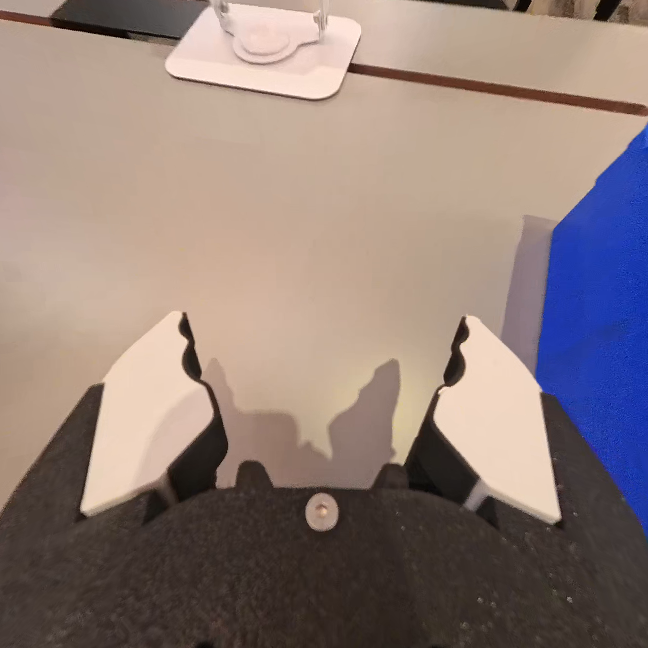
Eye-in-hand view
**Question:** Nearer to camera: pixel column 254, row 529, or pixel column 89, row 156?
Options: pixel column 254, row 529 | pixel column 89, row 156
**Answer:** pixel column 254, row 529

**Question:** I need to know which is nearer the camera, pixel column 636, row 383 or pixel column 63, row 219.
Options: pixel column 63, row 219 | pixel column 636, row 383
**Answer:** pixel column 636, row 383

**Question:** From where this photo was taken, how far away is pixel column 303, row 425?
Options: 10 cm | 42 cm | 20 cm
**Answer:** 20 cm

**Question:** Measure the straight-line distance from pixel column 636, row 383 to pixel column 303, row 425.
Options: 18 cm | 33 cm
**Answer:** 18 cm

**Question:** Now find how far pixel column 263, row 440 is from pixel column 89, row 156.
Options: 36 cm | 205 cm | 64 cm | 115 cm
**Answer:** 36 cm

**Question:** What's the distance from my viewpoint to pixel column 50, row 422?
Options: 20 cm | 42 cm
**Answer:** 20 cm

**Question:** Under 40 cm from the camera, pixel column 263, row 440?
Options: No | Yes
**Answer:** Yes

